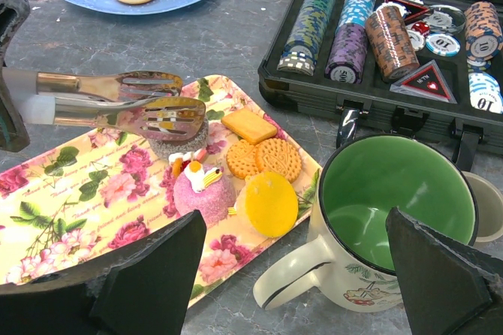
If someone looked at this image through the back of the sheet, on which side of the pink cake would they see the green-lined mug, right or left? Left.
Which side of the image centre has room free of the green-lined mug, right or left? Left.
